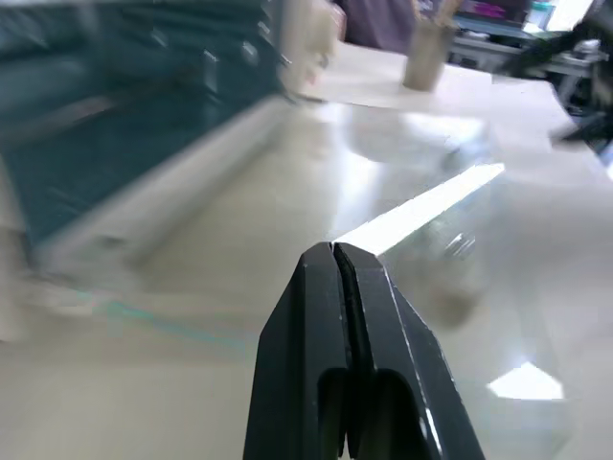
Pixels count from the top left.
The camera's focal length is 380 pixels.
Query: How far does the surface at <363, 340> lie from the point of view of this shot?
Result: roughly 0.061 m
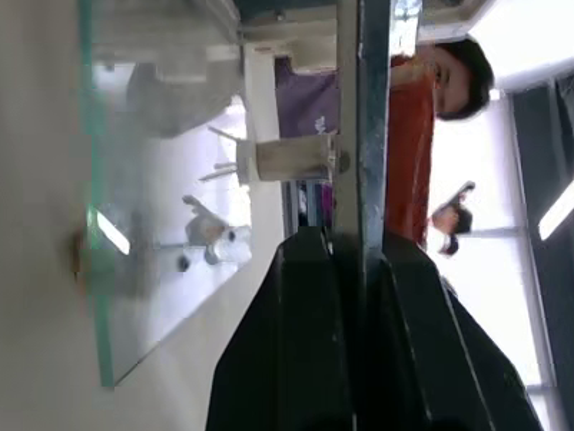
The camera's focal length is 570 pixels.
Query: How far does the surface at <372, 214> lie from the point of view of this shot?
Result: roughly 0.073 m
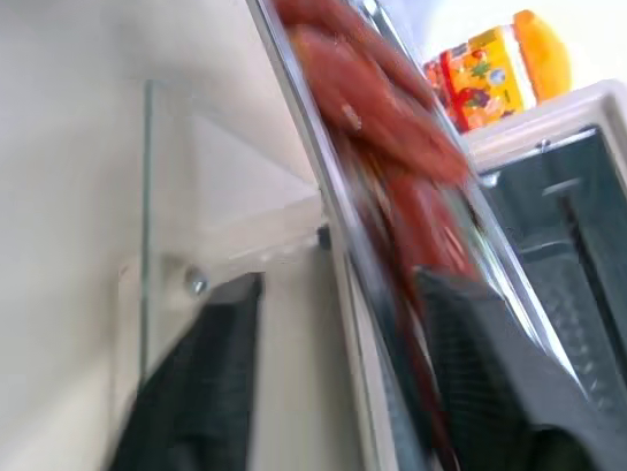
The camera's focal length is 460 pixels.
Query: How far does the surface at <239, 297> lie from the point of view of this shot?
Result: roughly 0.083 m
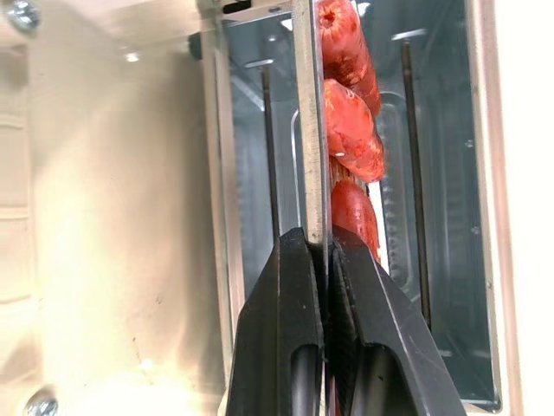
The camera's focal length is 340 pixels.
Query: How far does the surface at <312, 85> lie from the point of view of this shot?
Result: roughly 0.080 m
